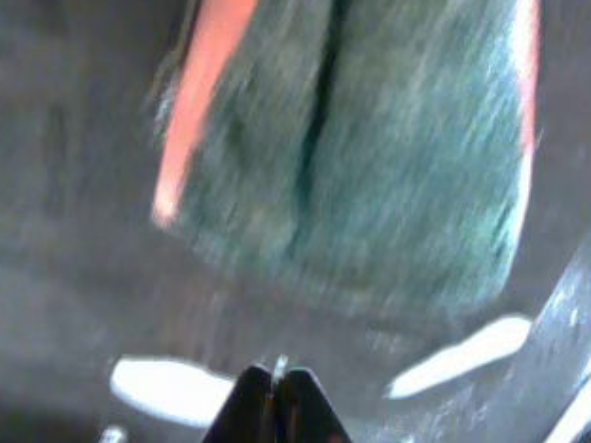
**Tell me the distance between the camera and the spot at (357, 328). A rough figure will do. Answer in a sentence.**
Its depth is about 13 cm.

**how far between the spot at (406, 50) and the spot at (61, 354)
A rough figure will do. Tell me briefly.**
About 10 cm apart.

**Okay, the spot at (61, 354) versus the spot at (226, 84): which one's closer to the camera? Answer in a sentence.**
The closer one is the spot at (226, 84).

